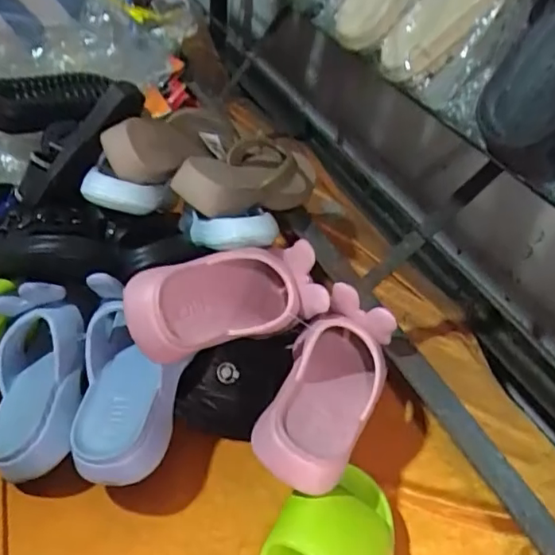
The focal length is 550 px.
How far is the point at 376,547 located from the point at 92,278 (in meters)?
0.361

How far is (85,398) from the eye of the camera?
523mm

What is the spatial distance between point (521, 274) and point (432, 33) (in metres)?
0.474

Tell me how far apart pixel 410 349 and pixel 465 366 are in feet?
0.543

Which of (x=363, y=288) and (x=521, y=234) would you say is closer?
(x=363, y=288)

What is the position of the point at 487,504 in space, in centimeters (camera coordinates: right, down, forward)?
(21.4, 23.2, 56.3)

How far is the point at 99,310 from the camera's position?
544 mm

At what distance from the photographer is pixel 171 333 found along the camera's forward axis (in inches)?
19.08

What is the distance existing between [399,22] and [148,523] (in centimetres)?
52.1

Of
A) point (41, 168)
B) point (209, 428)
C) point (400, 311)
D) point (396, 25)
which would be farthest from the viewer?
point (400, 311)

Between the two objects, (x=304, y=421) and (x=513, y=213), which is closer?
(x=304, y=421)

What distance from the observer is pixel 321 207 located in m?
0.949

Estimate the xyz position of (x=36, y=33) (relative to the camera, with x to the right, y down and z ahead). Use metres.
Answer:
(-0.503, -0.510, 1.140)

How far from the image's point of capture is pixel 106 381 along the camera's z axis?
54.2 cm

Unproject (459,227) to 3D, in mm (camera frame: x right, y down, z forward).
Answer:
(285, -77, 872)

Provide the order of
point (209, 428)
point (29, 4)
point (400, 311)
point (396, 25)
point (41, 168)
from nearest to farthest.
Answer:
point (396, 25) → point (209, 428) → point (41, 168) → point (400, 311) → point (29, 4)

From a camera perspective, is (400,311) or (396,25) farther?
(400,311)

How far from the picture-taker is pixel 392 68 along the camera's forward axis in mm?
487

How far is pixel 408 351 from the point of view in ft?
1.891

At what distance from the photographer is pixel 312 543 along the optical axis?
0.443 m

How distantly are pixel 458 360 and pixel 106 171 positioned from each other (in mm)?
494

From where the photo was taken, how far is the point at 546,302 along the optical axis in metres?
0.791

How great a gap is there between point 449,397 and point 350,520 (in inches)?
6.27
